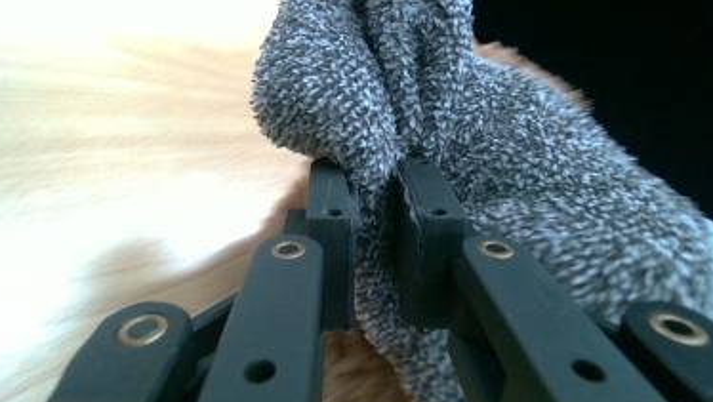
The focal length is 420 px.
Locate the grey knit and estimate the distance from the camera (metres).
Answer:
(471, 138), 0.125 metres

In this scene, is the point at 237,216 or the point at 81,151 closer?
the point at 81,151

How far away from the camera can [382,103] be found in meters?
0.103

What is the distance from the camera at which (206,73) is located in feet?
0.720

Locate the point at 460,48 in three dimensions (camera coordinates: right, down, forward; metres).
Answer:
(0.028, -0.041, 0.112)

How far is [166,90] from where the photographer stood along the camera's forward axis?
0.643 ft

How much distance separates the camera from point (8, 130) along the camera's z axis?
0.142 m

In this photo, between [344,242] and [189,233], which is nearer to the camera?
[344,242]

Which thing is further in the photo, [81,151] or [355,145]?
[81,151]

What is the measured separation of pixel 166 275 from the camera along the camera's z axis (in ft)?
0.509

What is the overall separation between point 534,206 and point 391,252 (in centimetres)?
3.9

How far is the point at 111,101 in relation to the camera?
174 mm

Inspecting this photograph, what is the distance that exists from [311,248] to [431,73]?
0.210ft

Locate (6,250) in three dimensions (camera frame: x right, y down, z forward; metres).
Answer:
(-0.110, 0.016, 0.126)

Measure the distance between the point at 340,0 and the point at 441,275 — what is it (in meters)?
0.077

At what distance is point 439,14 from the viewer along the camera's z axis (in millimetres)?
107

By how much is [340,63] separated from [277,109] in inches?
0.76

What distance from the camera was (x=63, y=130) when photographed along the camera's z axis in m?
0.154
